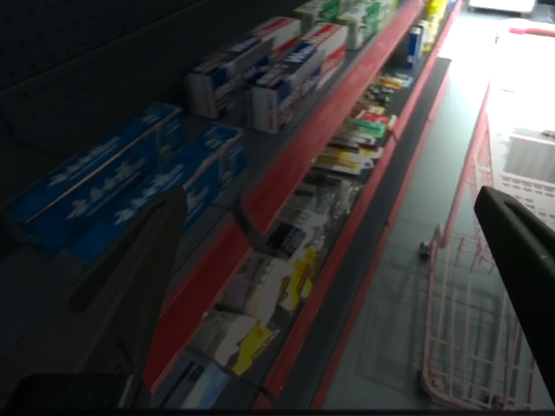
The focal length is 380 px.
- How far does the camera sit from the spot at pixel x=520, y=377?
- Depth: 42.8 inches.
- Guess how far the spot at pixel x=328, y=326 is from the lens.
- Somewhere near 44.0 inches.
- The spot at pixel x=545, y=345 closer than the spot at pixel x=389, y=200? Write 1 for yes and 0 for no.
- 1
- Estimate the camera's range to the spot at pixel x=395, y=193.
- It's roughly 58.7 inches from the lens.
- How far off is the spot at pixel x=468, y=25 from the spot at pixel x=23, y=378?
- approx 146.1 inches
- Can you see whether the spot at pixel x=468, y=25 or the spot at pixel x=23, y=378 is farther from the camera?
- Probably the spot at pixel x=468, y=25.
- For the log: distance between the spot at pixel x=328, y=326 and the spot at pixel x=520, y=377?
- roughly 23.8 inches
